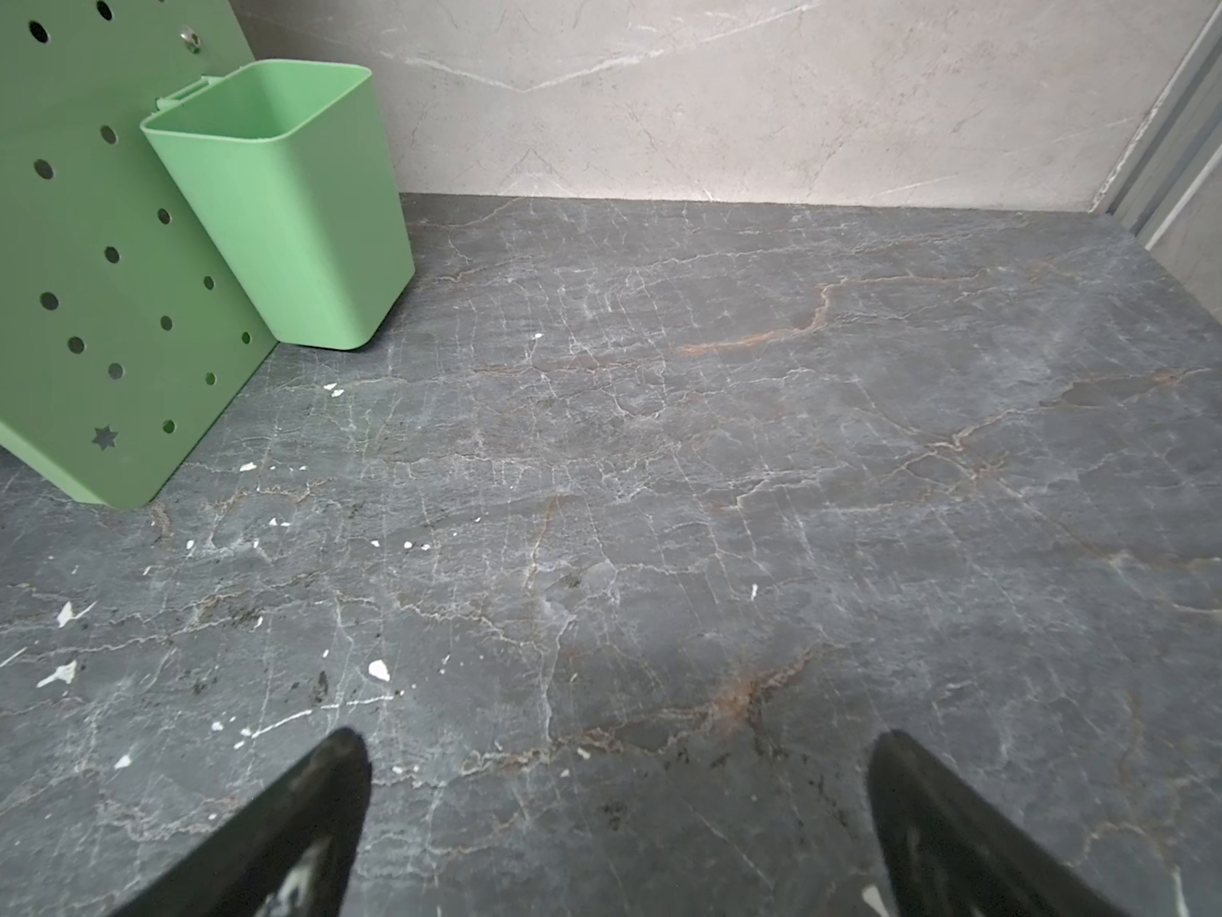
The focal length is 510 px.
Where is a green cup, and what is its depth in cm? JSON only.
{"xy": [293, 214], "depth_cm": 21.5}
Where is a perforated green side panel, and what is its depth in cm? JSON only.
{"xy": [40, 277], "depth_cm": 17.9}
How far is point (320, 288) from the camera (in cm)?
24.3
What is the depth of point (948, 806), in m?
0.07
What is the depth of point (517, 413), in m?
0.25
